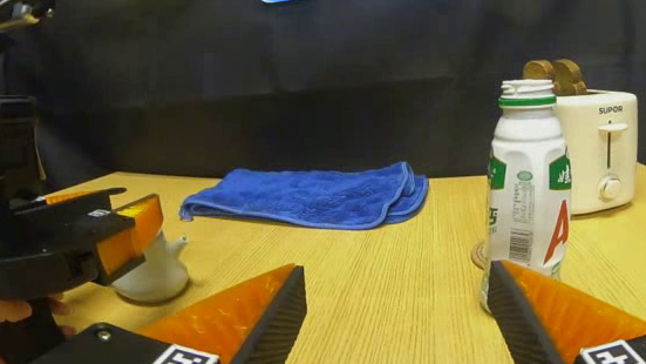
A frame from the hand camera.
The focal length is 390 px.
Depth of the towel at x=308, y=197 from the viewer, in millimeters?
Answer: 508 millimeters
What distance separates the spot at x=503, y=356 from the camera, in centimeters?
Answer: 20.5 centimeters
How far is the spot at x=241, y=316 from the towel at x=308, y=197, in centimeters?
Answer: 38.8 centimeters
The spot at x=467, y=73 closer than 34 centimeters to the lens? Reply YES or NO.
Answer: NO
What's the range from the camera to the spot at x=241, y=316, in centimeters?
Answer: 12.2 centimeters
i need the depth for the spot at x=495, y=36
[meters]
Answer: 0.522 meters
